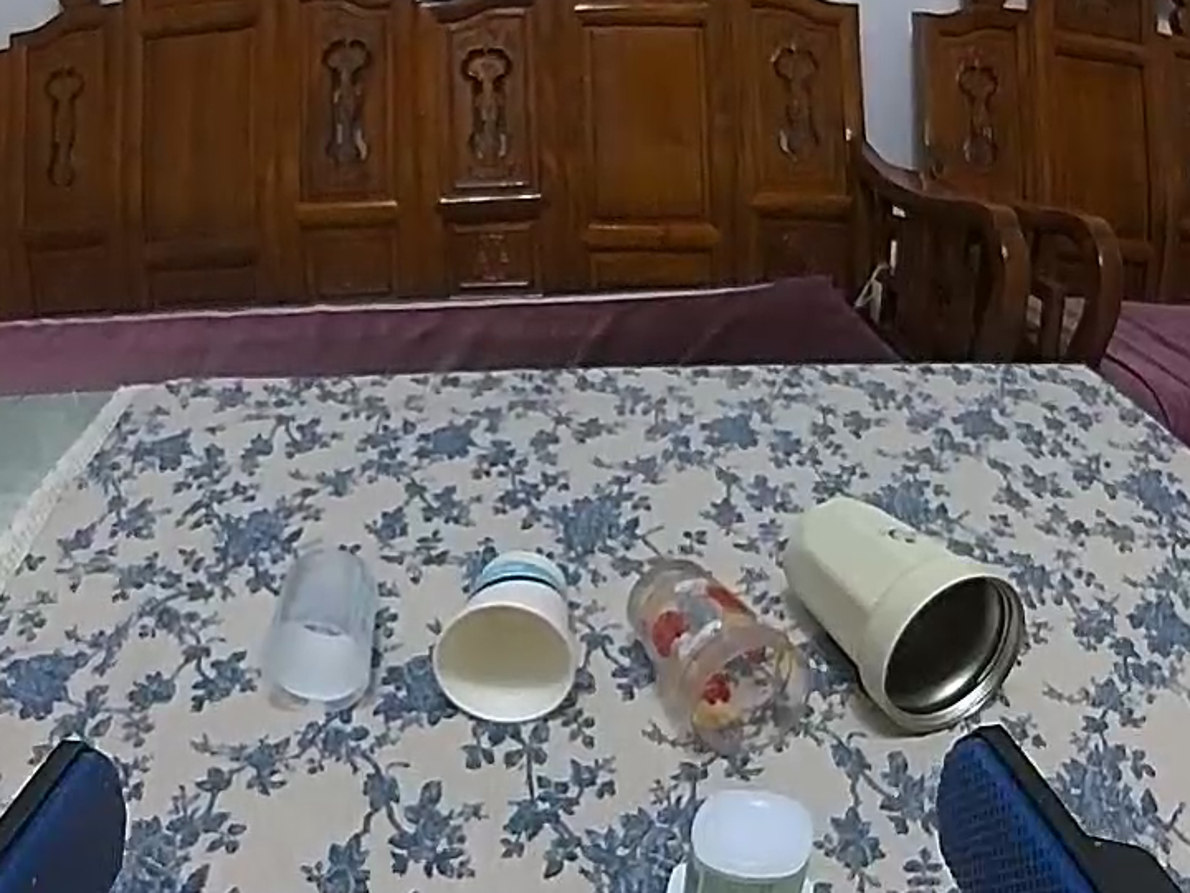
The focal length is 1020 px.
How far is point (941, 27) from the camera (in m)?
1.477
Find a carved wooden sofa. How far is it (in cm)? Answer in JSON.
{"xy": [372, 162], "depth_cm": 152.8}
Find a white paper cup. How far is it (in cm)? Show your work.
Position in the image: (508, 642)
Opposite edges: (431, 652), (573, 630)
Apparent span = √((573 − 431)² + (652 − 630)²) = 144 px
True span ≈ 7.3 cm
Distance = focal length × true span / apparent span = 1020 × 7.3 / 144 = 51.7 cm
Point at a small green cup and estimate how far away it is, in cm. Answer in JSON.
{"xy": [752, 865], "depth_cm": 34.8}
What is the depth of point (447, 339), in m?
1.366
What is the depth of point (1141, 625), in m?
0.561
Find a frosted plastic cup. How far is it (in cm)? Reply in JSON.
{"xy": [326, 629], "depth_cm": 52.1}
